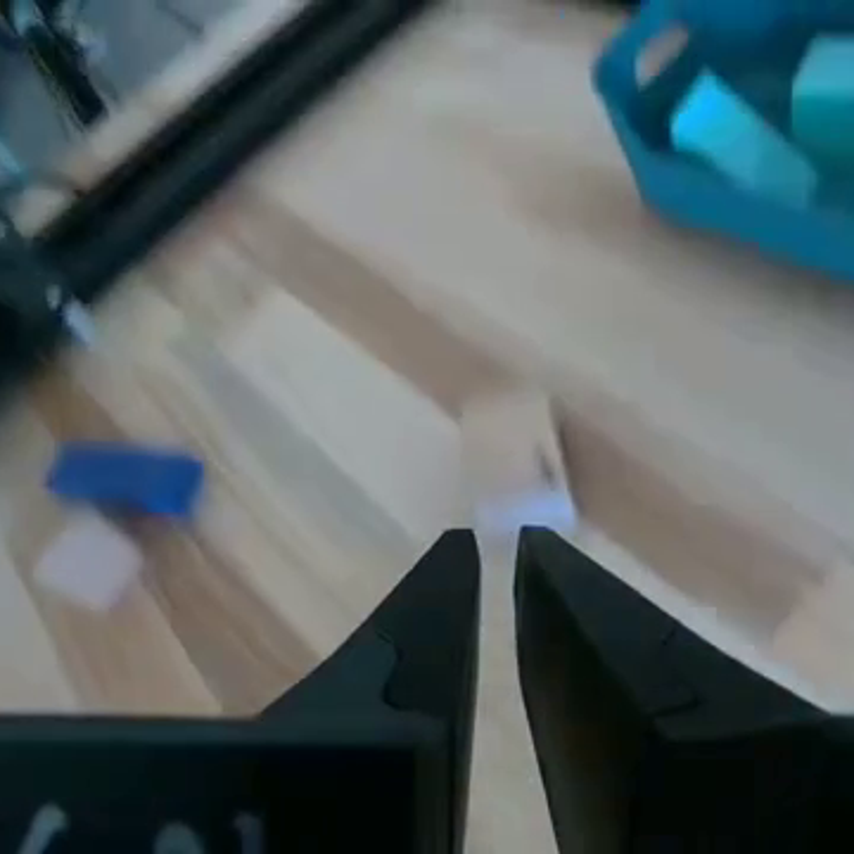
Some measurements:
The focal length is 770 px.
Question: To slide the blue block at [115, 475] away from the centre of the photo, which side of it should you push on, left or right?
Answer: right

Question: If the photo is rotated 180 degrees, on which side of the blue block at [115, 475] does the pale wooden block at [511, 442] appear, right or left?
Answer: left

